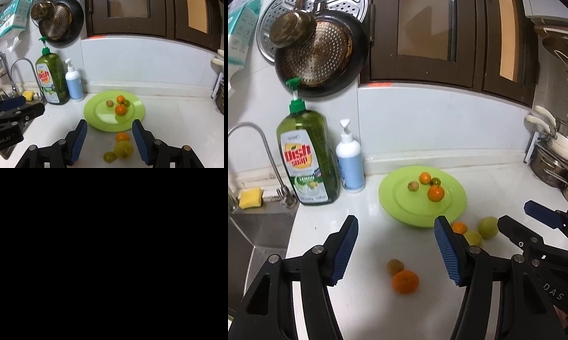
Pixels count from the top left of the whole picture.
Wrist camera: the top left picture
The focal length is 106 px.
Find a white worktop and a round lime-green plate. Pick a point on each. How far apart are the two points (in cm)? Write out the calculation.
White worktop: pixel (177, 121), depth: about 32.3 cm
Round lime-green plate: pixel (91, 112), depth: about 37.4 cm
Offset in the image plane: about 31.6 cm
Depth offset = 37.4 - 32.3 = 5.1 cm
Straight-line distance = sqrt(offset in the image plane^2 + depth offset^2) = sqrt(31.6^2 + 5.1^2) = 32.0 cm
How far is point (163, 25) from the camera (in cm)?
35.8
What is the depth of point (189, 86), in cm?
42.0
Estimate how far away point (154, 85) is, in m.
0.447
